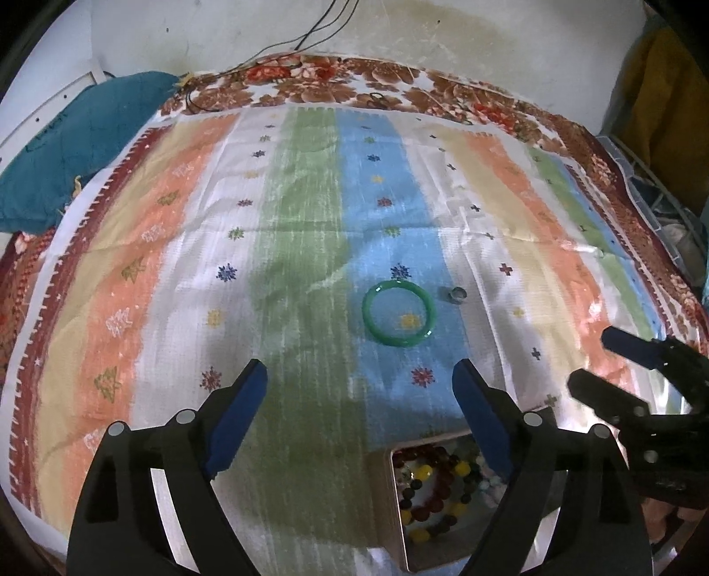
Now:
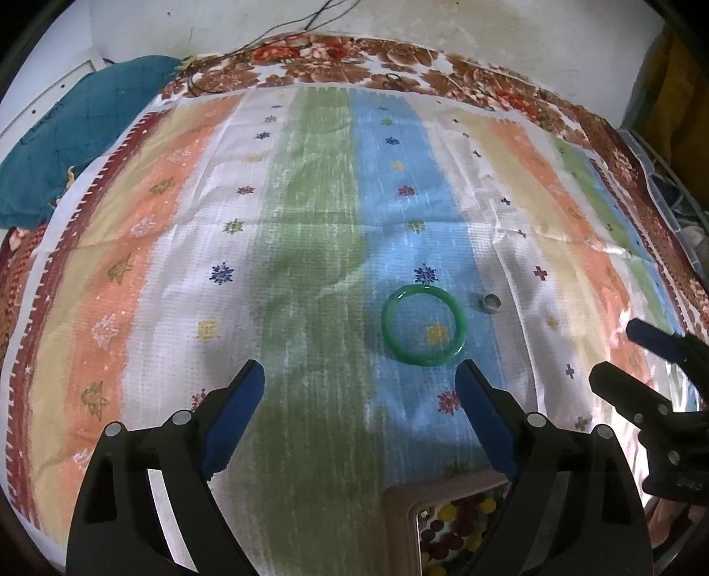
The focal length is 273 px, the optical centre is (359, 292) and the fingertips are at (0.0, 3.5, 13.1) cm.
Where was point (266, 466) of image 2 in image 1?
[265, 430]
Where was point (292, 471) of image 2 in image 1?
[287, 433]
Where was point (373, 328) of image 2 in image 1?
[355, 316]
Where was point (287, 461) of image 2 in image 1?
[283, 425]
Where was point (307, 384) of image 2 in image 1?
[300, 361]
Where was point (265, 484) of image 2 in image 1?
[264, 446]
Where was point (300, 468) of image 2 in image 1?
[294, 431]
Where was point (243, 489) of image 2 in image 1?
[244, 451]
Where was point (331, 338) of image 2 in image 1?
[319, 324]
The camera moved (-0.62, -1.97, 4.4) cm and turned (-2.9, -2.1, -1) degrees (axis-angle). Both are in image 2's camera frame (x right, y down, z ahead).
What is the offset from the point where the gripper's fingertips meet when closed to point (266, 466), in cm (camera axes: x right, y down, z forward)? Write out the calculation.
Match in image 1: (265, 430)
Lens distortion: too large to triangulate
Depth by eye ~ 15.0 cm
Right of the camera ~ -6.3 cm
Down from the camera ~ 11.9 cm
Offset = (right, down, depth) - fingertips = (-6.3, 11.9, 15.0) - (0.0, 3.5, 13.1) = (-6.3, 8.4, 1.9) cm
Between the fingers? no
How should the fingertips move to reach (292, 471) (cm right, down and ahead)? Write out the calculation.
Match in image 1: (287, 433)
Lens distortion: too large to triangulate
Depth by eye ~ 15.2 cm
Right of the camera ~ -4.5 cm
Down from the camera ~ 12.1 cm
Offset = (right, down, depth) - fingertips = (-4.5, 12.1, 15.2) - (0.0, 3.5, 13.1) = (-4.5, 8.6, 2.1) cm
Between the fingers? no
